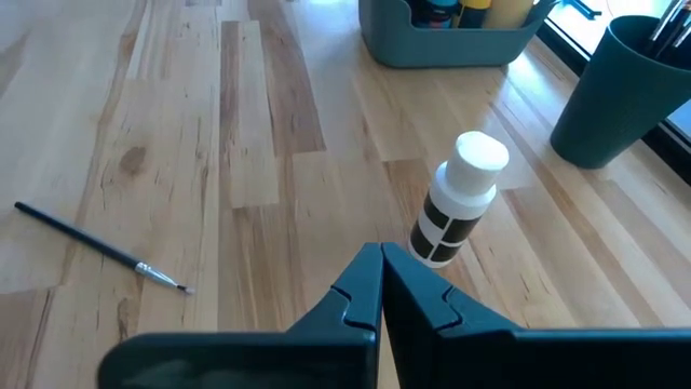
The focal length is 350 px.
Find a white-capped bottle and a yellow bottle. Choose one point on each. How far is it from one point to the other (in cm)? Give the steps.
White-capped bottle: at (461, 193), depth ~ 18.2 cm
Yellow bottle: at (500, 17), depth ~ 36.6 cm
Offset across the image ~ 21.0 cm
Depth offset = 36.6 - 18.2 = 18.4 cm
Total distance = sqrt(offset across the image**2 + depth offset**2) = sqrt(21.0**2 + 18.4**2) = 27.9 cm
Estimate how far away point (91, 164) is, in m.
0.267
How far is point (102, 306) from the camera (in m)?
0.205
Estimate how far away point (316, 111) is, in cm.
33.2
